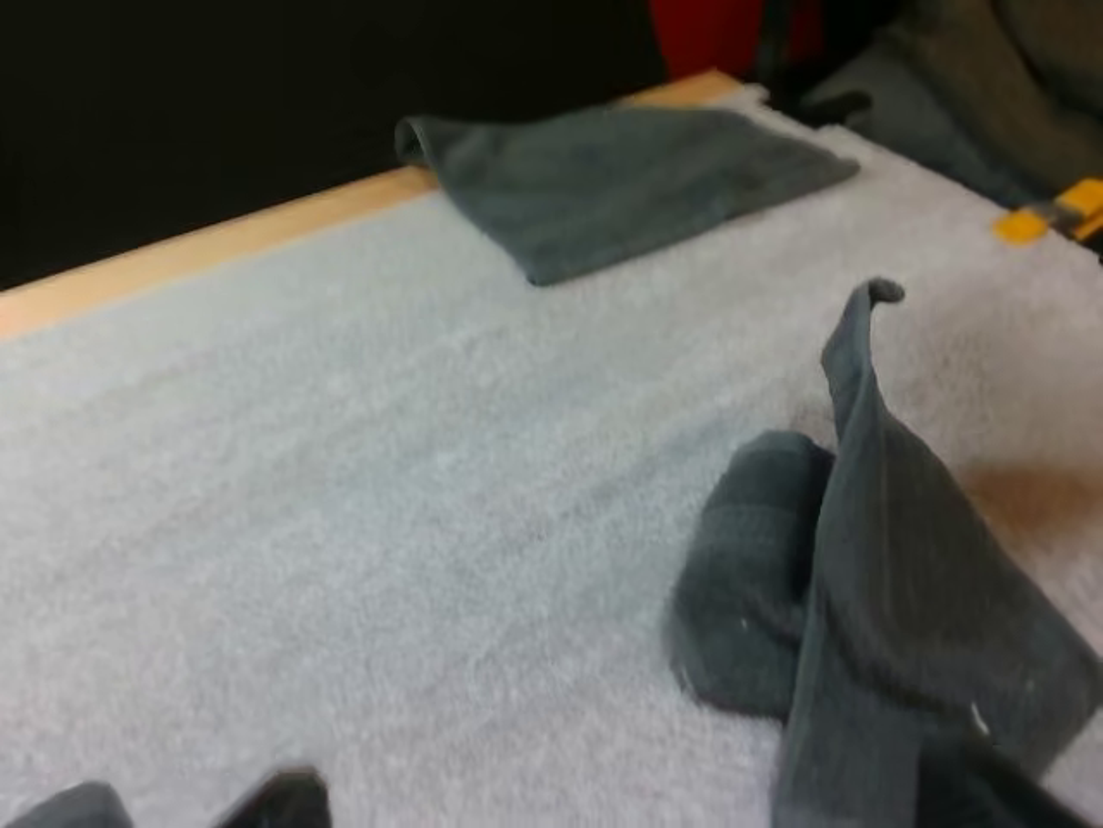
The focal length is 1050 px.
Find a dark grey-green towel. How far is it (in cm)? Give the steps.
Location: (583, 190)
Opposite edges: (454, 202), (830, 186)
Size in pixels = sqrt((830 - 454)^2 + (202 - 186)^2) = 376 px
Physical size: about 24.8 cm
Depth = focal length * physical size / size in pixels = 1050 * 24.8 / 376 = 69.3 cm
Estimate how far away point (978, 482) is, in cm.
50.3
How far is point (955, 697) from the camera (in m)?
0.402
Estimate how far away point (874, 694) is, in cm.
40.4
